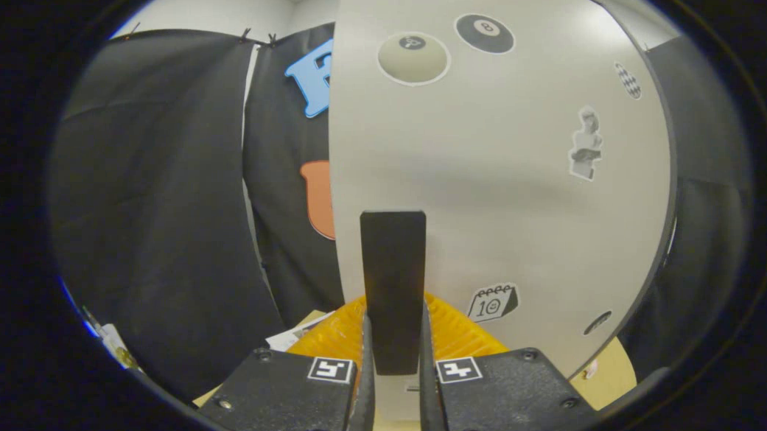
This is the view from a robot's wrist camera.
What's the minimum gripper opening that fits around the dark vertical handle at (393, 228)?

Around 2.9 cm

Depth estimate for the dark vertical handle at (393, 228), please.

Around 10.9 cm

